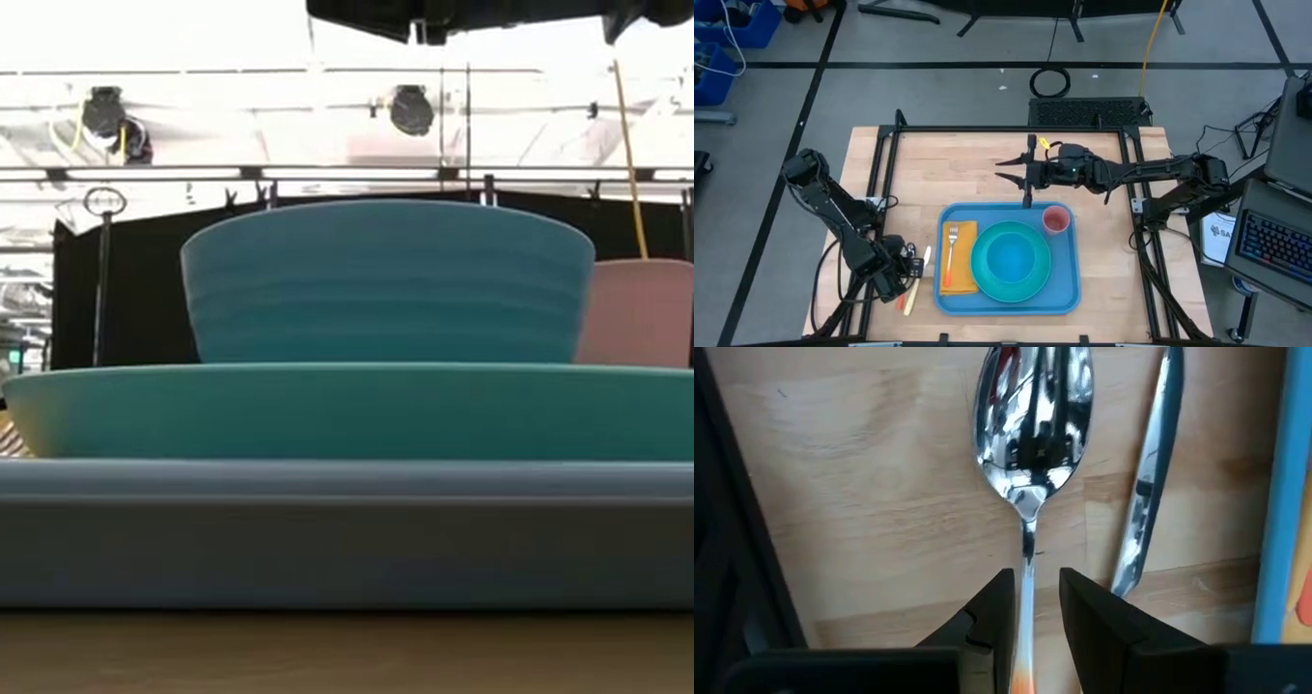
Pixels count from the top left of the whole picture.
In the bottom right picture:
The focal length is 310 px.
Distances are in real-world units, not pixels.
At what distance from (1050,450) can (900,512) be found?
0.213 feet

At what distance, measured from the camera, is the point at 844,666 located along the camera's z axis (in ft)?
0.118

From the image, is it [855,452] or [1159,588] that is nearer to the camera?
[855,452]

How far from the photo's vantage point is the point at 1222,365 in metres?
0.118

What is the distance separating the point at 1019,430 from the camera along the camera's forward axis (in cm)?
11.1

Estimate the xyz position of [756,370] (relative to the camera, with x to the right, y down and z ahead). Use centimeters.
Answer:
(-8.7, -5.4, 10.9)

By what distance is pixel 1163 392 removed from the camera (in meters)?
0.119

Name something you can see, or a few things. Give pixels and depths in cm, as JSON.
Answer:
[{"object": "spoon", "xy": [1031, 413], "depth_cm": 11.0}]

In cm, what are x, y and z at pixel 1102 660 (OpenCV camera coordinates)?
(2.2, 3.1, 7.0)

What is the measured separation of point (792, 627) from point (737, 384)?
9.2 centimetres

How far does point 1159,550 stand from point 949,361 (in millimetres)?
116

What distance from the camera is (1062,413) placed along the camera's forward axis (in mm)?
111

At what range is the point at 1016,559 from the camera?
13.7 cm

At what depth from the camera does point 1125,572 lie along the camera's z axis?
140 mm

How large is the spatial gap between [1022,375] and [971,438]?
3.0 cm

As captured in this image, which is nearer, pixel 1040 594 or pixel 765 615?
pixel 765 615

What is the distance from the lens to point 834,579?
134mm

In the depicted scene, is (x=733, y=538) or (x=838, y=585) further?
(x=838, y=585)
